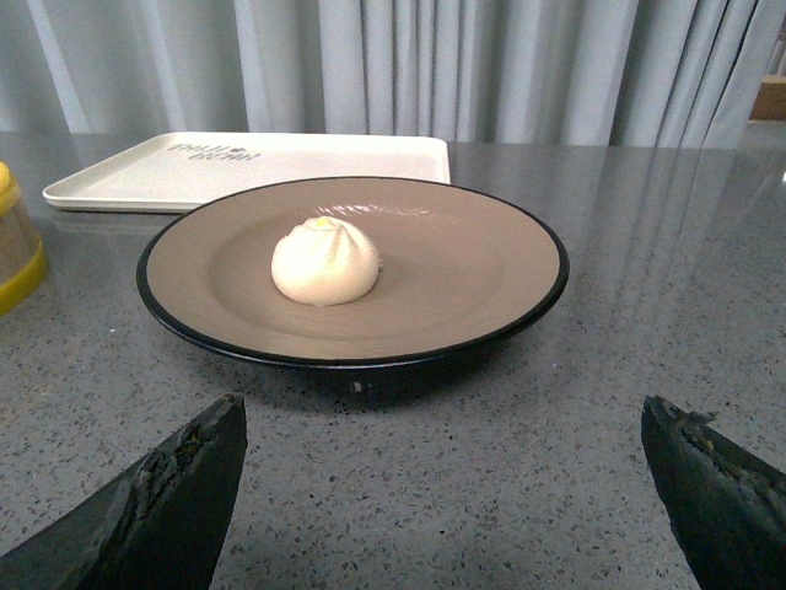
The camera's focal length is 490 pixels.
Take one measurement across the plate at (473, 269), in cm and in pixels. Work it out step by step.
Real size ≈ 20.9 cm
Edge pixels: (138, 272), (568, 272)
Apparent size = 568 − 138 = 430 px
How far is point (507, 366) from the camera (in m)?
0.254
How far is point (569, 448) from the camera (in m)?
0.206
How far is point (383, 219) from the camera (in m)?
0.346
